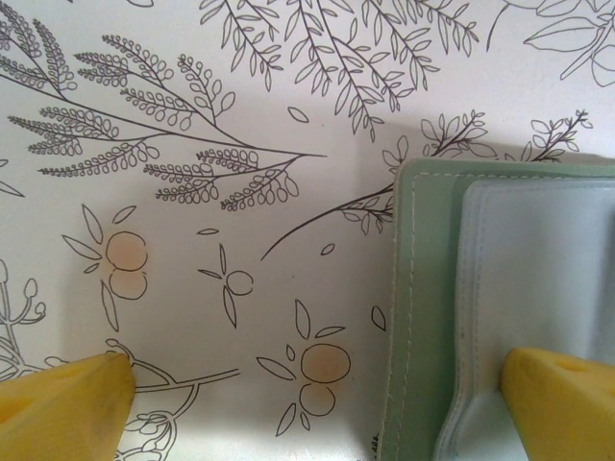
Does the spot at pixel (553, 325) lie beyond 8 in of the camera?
No.
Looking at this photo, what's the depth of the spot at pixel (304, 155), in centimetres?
9.2 cm.
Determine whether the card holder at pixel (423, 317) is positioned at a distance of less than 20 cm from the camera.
Yes.
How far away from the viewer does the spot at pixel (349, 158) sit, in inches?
3.6 in.
